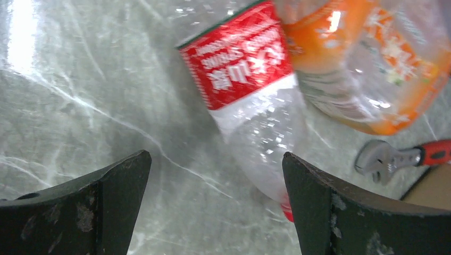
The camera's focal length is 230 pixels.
Query: State the distance between the gripper fingertips and the bottle located at (232,48).
Result: Roughly 6.7 centimetres.
